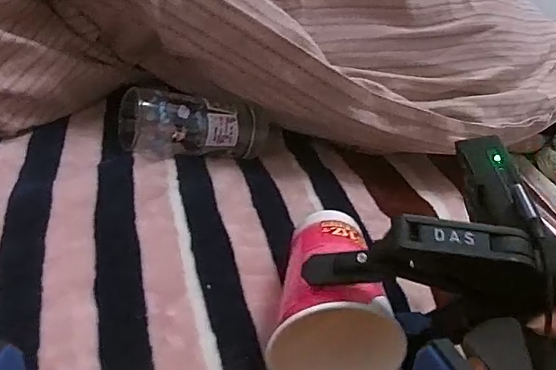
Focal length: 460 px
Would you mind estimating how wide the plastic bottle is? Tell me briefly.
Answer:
2.3 in
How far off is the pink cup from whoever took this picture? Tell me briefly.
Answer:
Roughly 9.9 in.
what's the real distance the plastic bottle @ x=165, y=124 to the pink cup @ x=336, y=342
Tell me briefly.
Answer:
About 10.2 in, straight-line.
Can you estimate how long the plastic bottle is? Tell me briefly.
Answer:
Roughly 6.0 in at its longest.
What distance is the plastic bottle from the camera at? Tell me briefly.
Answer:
16.7 in, roughly.
